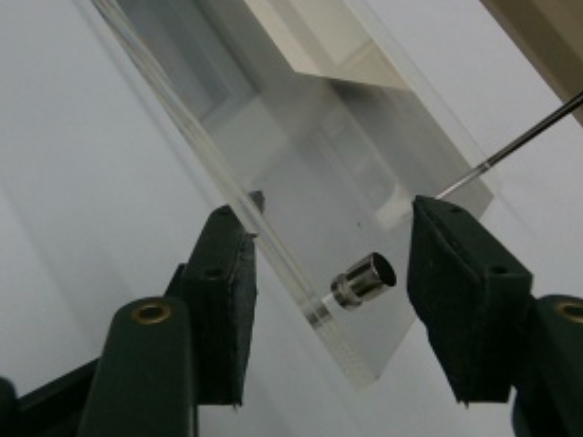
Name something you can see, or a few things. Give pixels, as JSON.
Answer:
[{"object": "small metal stud", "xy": [361, 278]}]

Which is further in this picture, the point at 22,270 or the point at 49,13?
the point at 49,13

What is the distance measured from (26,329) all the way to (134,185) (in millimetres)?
60

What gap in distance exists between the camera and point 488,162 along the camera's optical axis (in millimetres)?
283

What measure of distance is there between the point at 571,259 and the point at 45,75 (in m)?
0.306

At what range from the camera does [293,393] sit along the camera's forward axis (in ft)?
0.527

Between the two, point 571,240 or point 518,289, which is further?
point 571,240

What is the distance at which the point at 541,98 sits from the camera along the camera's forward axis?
408 mm

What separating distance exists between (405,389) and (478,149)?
173 mm

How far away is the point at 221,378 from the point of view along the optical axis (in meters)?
0.074

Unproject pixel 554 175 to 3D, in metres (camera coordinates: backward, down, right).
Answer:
(-0.342, -0.033, 0.197)

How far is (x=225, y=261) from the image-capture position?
0.076 m

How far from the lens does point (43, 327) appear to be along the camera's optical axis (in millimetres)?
135

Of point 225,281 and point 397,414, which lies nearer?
point 225,281

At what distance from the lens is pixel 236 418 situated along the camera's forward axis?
0.149 m

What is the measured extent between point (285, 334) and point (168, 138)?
0.295ft

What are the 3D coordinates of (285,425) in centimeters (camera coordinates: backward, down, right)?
(-15.5, 6.9, -0.2)

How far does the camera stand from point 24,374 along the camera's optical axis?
0.128 m
